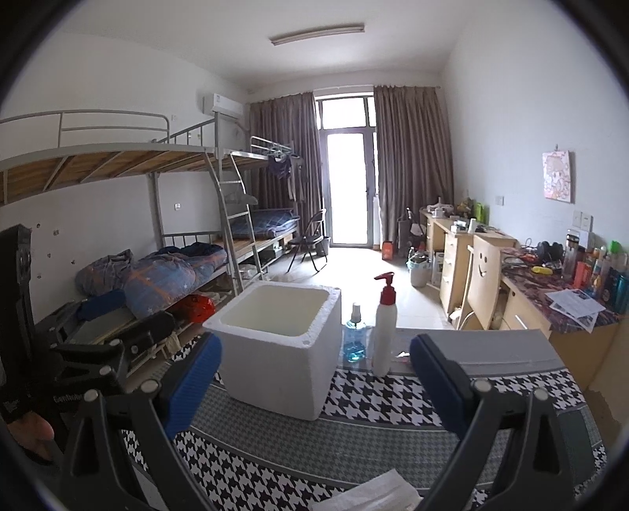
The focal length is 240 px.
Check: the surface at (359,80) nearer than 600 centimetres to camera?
yep
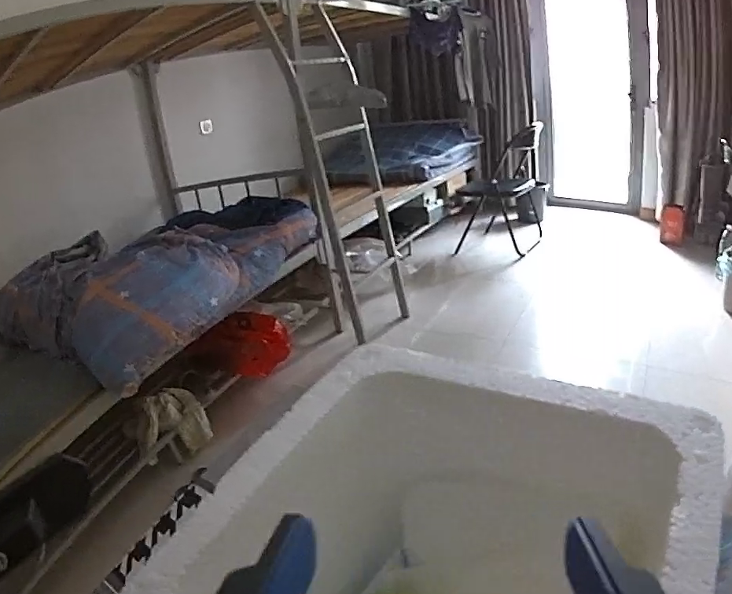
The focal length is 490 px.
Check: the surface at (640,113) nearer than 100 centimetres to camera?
nope
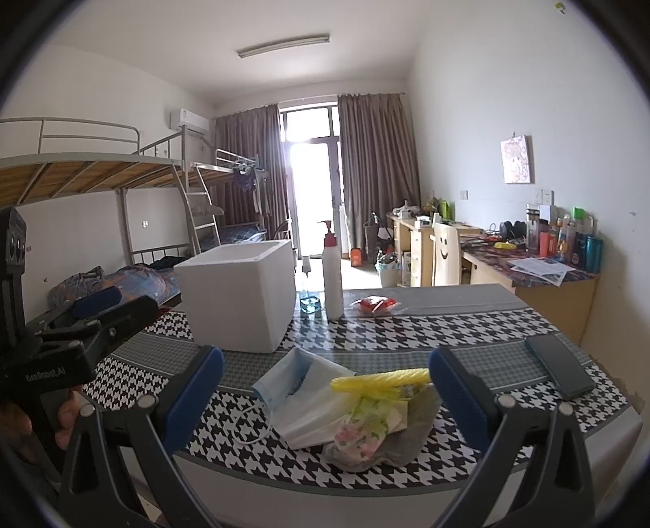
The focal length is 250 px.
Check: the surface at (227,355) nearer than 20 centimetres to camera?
nope
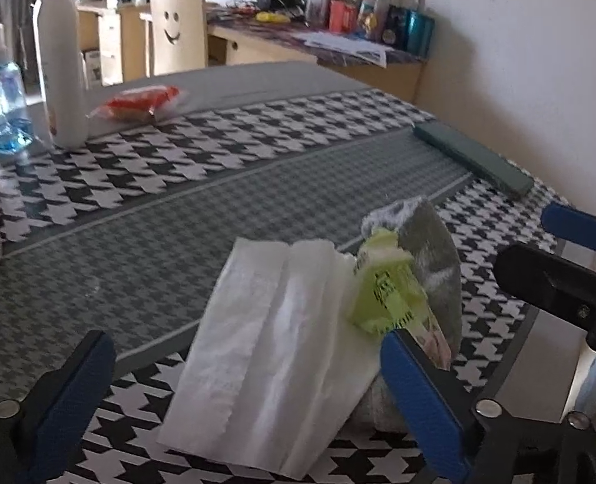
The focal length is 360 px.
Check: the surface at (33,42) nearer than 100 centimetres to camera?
nope
